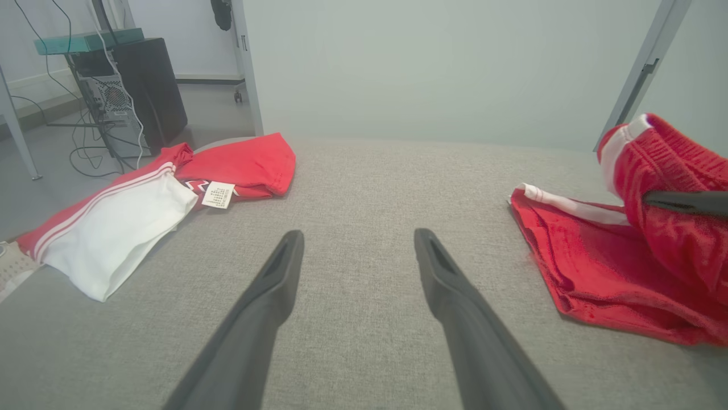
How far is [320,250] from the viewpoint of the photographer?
0.25m

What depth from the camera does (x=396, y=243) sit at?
257mm

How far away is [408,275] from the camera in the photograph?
0.755ft

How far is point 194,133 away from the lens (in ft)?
5.00

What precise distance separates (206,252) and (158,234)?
0.167ft

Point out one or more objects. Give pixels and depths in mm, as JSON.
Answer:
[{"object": "garment", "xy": [592, 274], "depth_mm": 217}]

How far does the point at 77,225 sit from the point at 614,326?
45.9cm

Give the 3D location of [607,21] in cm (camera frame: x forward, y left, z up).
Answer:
(60.5, -55.7, 40.2)

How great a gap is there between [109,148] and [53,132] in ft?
2.32

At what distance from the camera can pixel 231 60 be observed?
6.819 ft

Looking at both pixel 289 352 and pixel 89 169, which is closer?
pixel 289 352

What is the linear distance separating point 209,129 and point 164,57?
41.4 centimetres

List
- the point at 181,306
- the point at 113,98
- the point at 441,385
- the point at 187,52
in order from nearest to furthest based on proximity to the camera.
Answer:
the point at 441,385 → the point at 181,306 → the point at 113,98 → the point at 187,52

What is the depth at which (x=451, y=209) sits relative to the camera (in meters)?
0.30

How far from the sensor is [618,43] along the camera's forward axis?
0.63 m

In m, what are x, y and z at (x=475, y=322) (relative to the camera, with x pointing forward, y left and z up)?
(0.065, -0.026, -0.029)

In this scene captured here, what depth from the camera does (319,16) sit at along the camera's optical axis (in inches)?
25.65

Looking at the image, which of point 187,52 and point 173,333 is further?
point 187,52
